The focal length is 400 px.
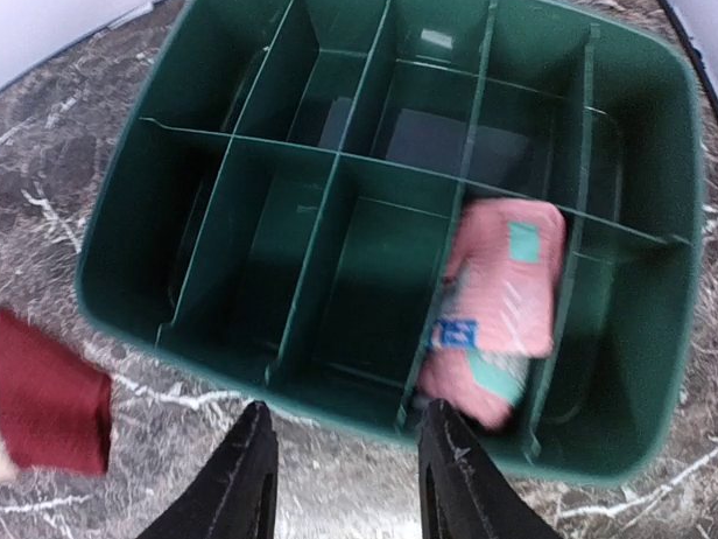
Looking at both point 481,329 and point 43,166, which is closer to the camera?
point 481,329

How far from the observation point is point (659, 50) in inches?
6.16

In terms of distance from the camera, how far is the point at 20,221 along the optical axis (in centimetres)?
29.5

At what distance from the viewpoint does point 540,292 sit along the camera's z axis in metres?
0.169

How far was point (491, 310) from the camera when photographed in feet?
0.563

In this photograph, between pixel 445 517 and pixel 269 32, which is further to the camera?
pixel 269 32

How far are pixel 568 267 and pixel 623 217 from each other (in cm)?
9.2

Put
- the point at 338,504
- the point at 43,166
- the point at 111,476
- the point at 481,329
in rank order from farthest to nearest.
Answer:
1. the point at 43,166
2. the point at 111,476
3. the point at 338,504
4. the point at 481,329

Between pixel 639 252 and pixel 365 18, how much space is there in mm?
217

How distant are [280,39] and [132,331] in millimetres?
182

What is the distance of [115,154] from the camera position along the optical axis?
7.31 inches

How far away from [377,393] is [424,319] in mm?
52

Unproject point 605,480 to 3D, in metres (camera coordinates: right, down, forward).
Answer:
(0.106, 0.090, 0.133)

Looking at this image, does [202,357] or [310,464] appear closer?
[202,357]

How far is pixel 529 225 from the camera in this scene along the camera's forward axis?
176 mm

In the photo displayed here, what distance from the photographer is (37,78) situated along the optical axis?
324mm

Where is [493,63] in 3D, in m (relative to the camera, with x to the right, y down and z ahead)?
(0.089, -0.135, 0.230)

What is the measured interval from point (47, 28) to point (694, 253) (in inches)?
23.85

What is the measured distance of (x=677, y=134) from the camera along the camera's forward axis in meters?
0.162

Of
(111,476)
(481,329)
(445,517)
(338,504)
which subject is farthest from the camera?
(111,476)

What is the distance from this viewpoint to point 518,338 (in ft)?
0.543

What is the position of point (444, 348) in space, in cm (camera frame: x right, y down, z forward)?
(4.0, 3.7, 18.1)

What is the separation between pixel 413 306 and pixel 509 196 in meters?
0.089
